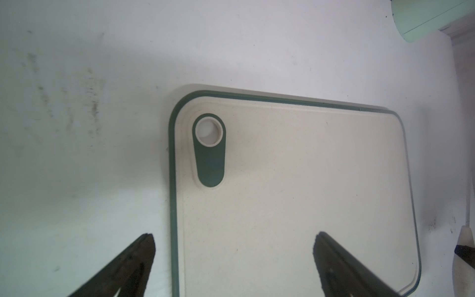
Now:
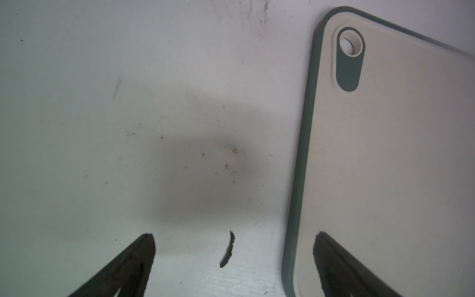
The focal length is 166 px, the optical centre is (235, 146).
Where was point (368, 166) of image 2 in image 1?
[246, 250]
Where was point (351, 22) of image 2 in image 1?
[206, 107]
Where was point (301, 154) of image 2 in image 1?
[172, 277]
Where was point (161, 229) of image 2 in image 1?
out of view
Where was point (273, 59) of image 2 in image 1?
[116, 183]
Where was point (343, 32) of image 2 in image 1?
[198, 122]
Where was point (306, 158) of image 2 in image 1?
[179, 280]
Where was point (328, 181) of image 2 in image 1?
[208, 288]
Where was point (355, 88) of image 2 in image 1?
[221, 179]
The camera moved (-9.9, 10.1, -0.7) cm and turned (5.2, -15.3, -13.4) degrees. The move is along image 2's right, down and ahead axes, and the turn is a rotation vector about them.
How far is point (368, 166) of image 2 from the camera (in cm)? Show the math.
In image 1: (246, 250)
Lens distortion: small, but non-square pixels can throw off triangulation
Depth ≈ 16.0 cm
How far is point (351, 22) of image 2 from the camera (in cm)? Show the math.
In image 1: (206, 107)
Lens distortion: small, but non-square pixels can throw off triangulation
Depth ≈ 17.4 cm
